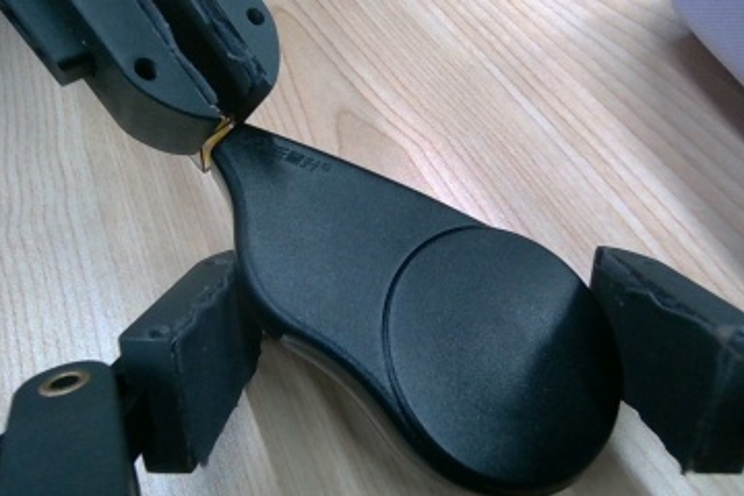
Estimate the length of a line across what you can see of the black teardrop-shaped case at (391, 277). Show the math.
Real size ~ 8.5 cm
Edges: (226, 140), (600, 450)
Apparent size = sqrt((600 - 226)**2 + (450 - 140)**2) = 486 px
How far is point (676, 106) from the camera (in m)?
0.140
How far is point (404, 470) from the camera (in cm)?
9.0
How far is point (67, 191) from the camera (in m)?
0.124
